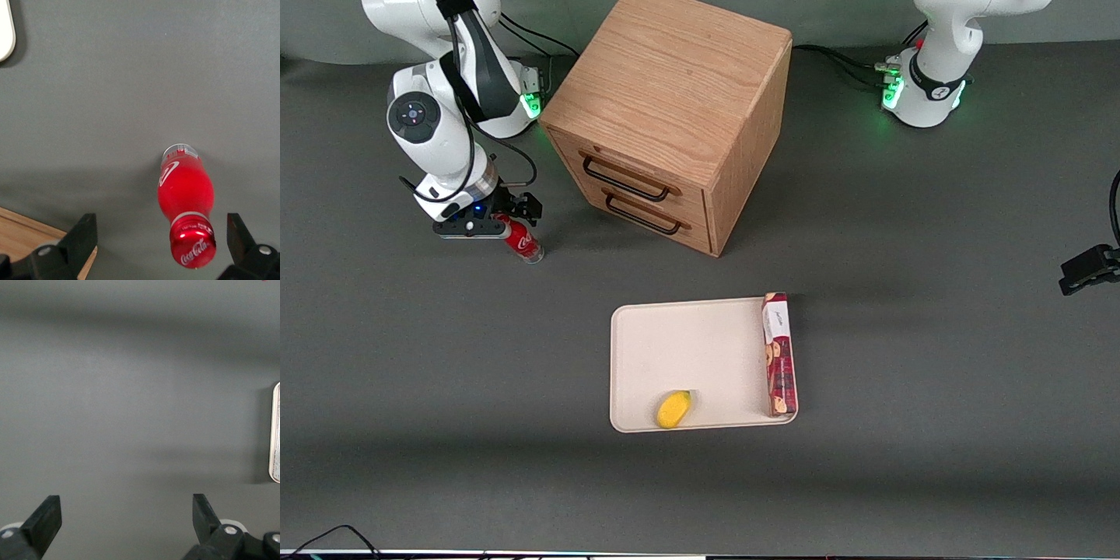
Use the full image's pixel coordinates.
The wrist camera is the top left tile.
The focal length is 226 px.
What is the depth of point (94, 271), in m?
0.331
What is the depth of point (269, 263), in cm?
8.5
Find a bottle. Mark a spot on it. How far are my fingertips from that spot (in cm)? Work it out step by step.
Where the fingertips would meet: pixel (159, 217), depth ≈ 15.5 cm
Bottle: pixel (186, 198), depth ≈ 16.9 cm
Forward = object depth − fingertip depth = 16.9 − 15.5 = 1.4 cm
Right of the fingertips ≈ 2.0 cm
Down from the fingertips ≈ -1.0 cm
Distance = √(forward² + right² + down²) = √(1.4² + 2.0² + (-1.0)²) = 2.6 cm
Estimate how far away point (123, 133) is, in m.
0.298
